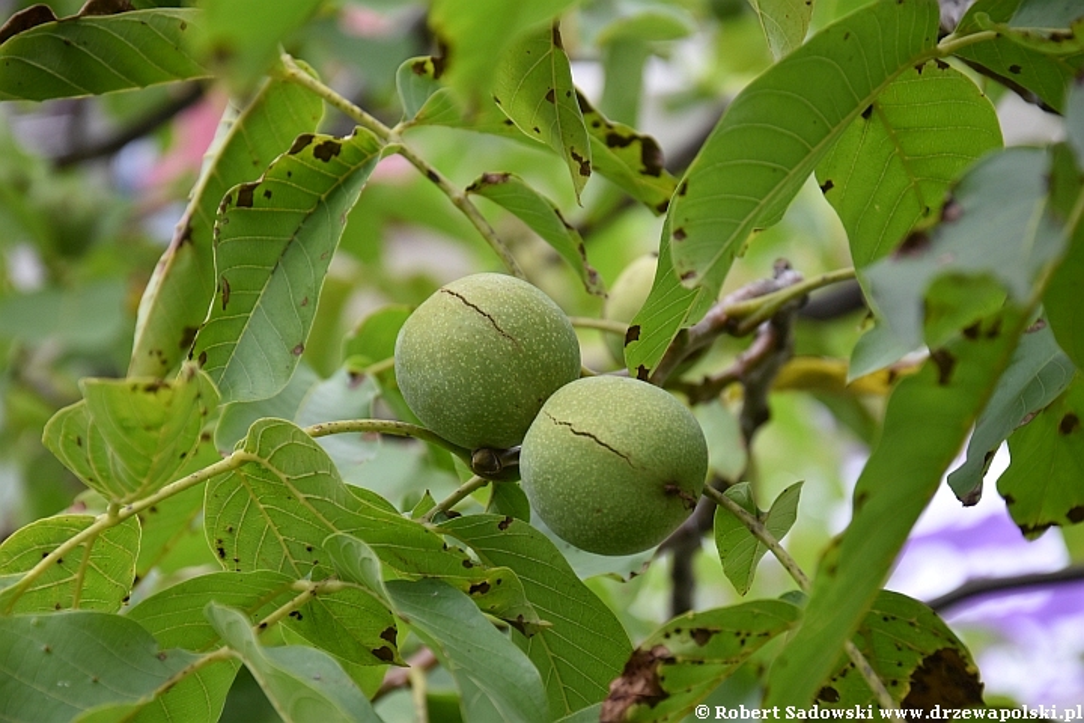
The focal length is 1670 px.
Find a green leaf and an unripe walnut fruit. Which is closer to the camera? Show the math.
Green leaf: at (892, 505), depth ~ 33.0 cm
Unripe walnut fruit: at (613, 464), depth ~ 39.4 cm
Compare the depths: 33.0 < 39.4
Closer to the camera: green leaf
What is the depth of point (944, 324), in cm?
32.5
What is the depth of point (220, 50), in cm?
30.4
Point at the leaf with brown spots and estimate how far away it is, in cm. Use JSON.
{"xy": [280, 261], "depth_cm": 44.2}
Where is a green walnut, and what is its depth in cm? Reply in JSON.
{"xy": [484, 359], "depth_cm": 41.3}
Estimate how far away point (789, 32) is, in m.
0.42
